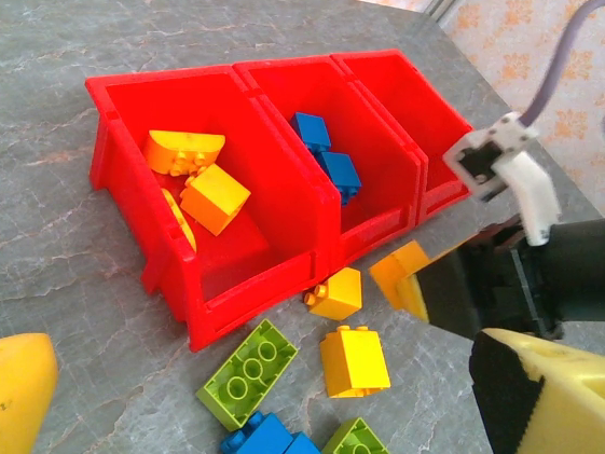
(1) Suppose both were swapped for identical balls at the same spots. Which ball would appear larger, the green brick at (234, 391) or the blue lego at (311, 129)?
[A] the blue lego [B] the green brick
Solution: [B]
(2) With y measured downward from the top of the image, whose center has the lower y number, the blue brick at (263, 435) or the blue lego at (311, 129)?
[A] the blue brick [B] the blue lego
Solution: [B]
